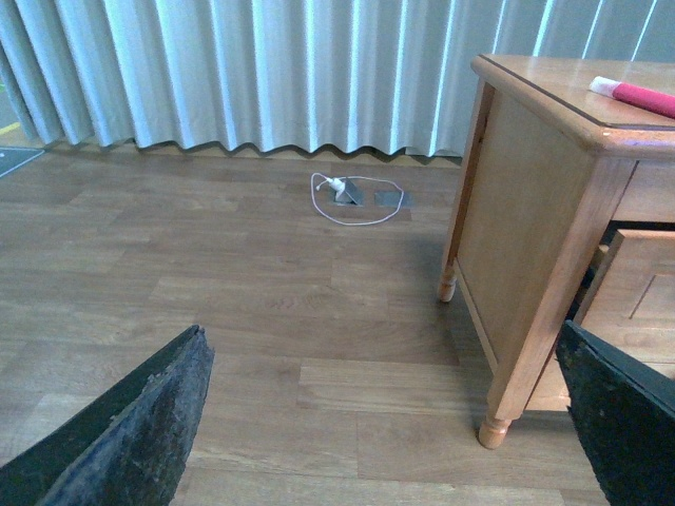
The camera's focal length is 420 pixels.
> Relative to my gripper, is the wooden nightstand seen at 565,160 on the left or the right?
right
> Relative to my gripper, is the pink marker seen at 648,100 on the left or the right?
right
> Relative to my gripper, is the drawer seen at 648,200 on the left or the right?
right
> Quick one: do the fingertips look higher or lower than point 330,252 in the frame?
Lower.
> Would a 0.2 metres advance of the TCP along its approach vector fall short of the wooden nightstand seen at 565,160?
Yep.
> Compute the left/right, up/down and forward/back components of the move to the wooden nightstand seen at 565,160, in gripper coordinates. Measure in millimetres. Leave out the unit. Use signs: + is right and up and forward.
(225, -60, 342)
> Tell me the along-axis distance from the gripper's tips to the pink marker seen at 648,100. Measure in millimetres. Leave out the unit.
342
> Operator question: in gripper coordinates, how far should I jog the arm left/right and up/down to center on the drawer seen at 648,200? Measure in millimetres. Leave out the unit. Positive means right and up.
(290, -85)
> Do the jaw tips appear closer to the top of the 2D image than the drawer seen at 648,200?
Nope.
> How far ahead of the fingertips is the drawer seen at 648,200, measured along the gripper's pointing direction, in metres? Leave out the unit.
0.296
